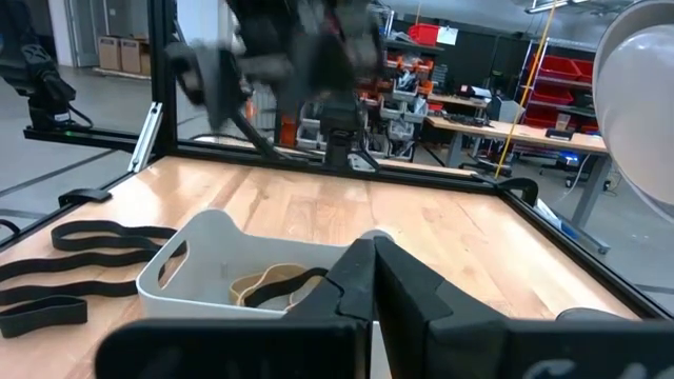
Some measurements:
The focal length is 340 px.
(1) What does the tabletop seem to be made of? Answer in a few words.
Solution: Light-coloured wood
(2) Which sits closer to the camera, the point at x=98, y=301 or the point at x=619, y=98, in this frame?
Solution: The point at x=619, y=98
(3) Estimate the camera's range to the point at x=144, y=67.
Solution: About 491.7 centimeters
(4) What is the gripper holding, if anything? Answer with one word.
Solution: Nothing
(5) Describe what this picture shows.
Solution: A robot's gripper is over a wooden tabletop with a white bin containing tan and black straps, a black strap lies folded beside the bin, and a workshop with shelves and desks is in the background.
